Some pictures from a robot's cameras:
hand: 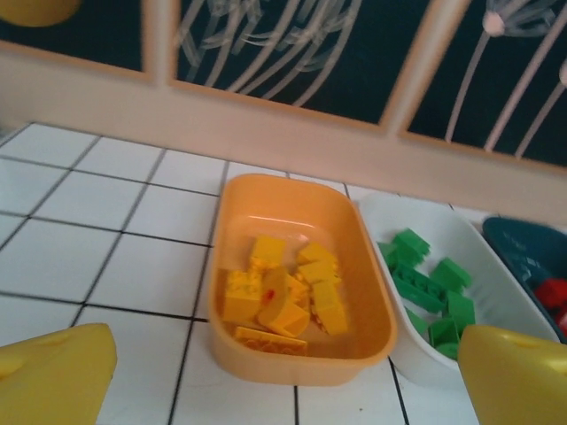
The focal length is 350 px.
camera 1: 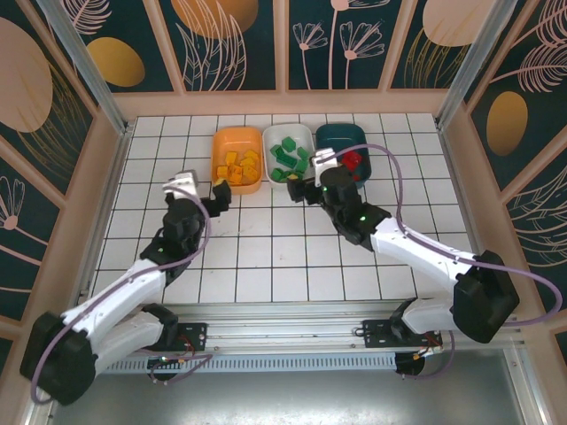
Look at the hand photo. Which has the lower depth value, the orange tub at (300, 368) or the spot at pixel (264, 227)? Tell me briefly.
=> The orange tub at (300, 368) is nearer the lens.
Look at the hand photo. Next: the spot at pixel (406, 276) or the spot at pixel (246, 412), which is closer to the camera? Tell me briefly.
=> The spot at pixel (246, 412).
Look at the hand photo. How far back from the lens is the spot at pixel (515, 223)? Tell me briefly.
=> Approximately 496mm.
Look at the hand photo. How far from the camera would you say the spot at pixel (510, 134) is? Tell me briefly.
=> The spot at pixel (510, 134) sits about 541mm away.
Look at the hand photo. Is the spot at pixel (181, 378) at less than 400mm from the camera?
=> yes
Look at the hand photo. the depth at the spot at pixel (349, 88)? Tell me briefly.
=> It's roughly 497mm from the lens.
